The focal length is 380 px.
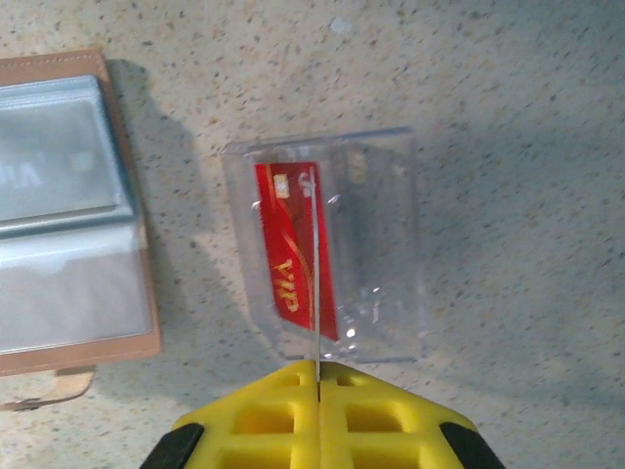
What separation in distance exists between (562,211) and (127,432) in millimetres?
304

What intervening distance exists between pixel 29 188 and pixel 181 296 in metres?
0.09

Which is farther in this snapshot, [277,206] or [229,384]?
[229,384]

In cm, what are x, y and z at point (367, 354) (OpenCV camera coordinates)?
(3.4, 7.3, 24.2)

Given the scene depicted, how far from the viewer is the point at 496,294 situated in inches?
9.35

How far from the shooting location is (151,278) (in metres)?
0.21

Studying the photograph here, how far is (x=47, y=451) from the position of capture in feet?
0.80

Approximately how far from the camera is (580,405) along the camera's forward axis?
0.868 feet

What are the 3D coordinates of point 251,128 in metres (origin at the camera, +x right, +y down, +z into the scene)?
(-0.033, -0.058, 0.201)

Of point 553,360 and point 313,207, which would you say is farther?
point 553,360

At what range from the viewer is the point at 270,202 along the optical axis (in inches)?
7.50

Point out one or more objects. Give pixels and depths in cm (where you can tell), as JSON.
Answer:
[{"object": "red card", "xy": [285, 249], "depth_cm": 19.2}, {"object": "clear box", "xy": [391, 245]}]

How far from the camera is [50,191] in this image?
18.7 cm

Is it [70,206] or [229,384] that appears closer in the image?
[70,206]

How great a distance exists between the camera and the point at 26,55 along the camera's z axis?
18.4 cm

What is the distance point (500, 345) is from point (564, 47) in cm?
17.8

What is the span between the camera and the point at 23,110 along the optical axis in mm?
178

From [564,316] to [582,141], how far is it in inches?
4.34
